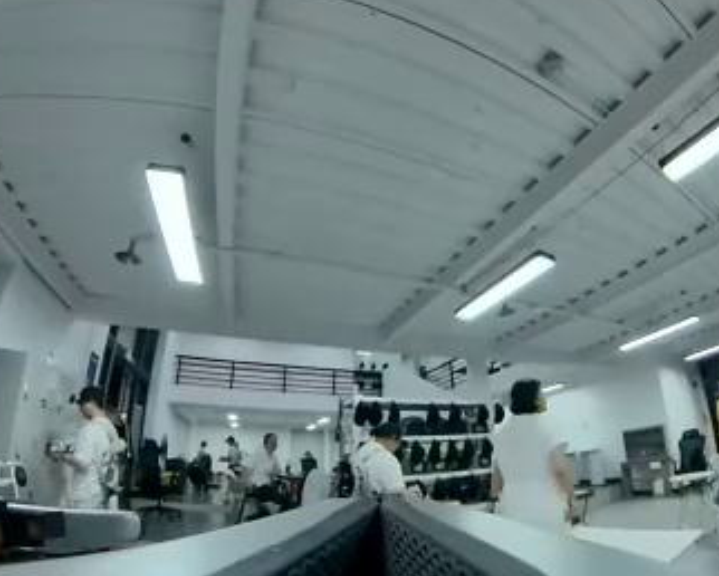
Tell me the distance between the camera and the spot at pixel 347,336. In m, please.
4.4 metres from the camera.
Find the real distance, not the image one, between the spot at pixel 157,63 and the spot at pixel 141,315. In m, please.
3.1 metres or so.
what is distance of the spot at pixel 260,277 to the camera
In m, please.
3.4 metres.
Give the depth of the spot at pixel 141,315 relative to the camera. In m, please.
Looks like 3.7 metres.
